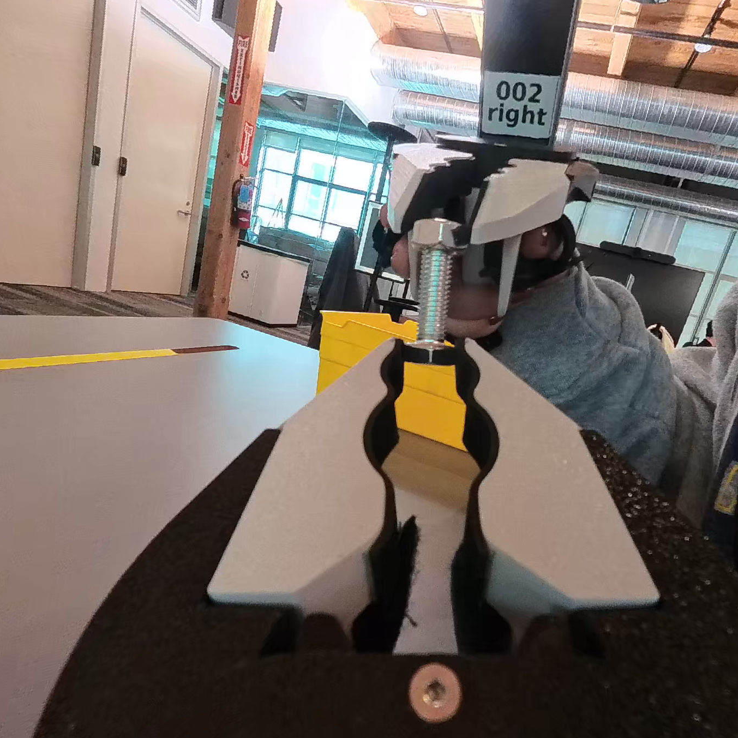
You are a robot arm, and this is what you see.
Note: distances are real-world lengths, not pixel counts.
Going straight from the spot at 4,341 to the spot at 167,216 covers 499.6 cm.
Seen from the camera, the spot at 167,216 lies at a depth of 496.1 cm.
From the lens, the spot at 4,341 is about 48.9 cm away.
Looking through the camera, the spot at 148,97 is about 442.2 cm away.
